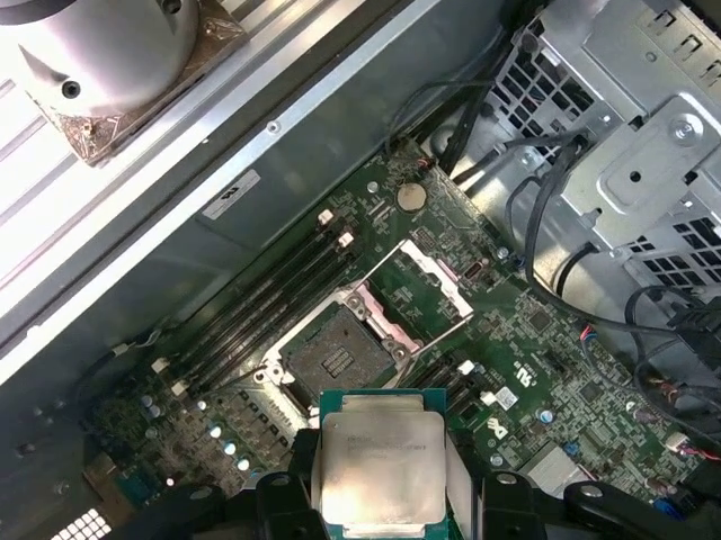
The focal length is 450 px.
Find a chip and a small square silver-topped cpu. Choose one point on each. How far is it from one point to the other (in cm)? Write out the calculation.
Chip: at (341, 359), depth ≈ 30.3 cm
Small square silver-topped cpu: at (384, 456), depth ≈ 15.3 cm
Difference in the image plane ≈ 2.1 cm
Depth difference = 30.3 - 15.3 = 15.0 cm
Total distance = √(difference in the image plane² + depth difference²) = √(2.1² + 15.0²) = 15.1 cm
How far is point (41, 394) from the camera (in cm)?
23.2
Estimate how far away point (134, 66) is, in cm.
30.5
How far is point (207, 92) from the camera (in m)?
0.345
